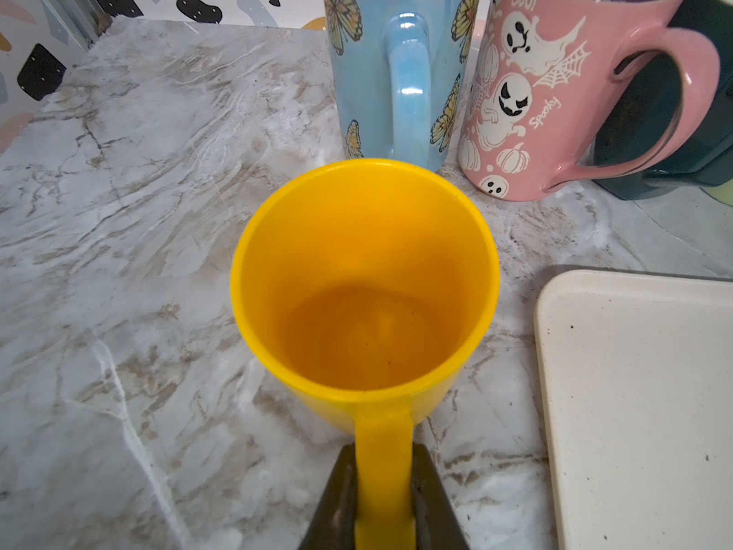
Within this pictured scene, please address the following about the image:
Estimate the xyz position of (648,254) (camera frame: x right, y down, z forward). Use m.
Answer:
(0.197, -0.013, 0.201)

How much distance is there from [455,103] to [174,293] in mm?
214

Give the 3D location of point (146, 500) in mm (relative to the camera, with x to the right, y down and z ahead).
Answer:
(-107, 104, 155)

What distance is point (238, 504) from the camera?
15.1 centimetres

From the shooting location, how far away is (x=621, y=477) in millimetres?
140

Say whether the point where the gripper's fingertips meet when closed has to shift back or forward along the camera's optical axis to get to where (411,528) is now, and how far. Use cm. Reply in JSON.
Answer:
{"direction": "back", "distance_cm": 1.7}

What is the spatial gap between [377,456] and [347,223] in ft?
0.261

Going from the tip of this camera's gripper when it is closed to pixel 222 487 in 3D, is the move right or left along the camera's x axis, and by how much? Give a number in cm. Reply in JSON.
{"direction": "left", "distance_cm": 7.7}

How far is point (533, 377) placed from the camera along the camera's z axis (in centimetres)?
16.8

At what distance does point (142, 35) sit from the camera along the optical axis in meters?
0.360

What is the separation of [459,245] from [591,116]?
12.5cm

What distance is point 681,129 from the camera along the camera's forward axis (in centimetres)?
12.6

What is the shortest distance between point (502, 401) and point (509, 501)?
0.143ft

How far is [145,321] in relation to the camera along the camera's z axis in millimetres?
201

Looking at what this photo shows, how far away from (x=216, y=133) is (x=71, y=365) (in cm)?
19.1

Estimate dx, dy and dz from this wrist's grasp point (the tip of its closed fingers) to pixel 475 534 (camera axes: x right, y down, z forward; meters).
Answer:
(0.045, 0.059, 0.045)

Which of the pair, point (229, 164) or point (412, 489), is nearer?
point (412, 489)

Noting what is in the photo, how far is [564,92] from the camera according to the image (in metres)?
0.154

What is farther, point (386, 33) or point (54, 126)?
point (54, 126)

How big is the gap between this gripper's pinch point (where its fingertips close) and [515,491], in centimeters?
9.7

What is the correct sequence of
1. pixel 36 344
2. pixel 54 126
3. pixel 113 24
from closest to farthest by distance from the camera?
pixel 36 344 < pixel 54 126 < pixel 113 24

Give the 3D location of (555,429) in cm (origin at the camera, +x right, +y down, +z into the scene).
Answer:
(9.6, 7.3, 14.7)

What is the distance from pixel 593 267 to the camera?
0.199m

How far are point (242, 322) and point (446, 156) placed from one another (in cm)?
22.1

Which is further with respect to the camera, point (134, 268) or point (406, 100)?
point (134, 268)

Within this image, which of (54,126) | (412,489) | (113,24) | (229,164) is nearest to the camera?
(412,489)

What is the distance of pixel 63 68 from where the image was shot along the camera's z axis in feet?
1.298
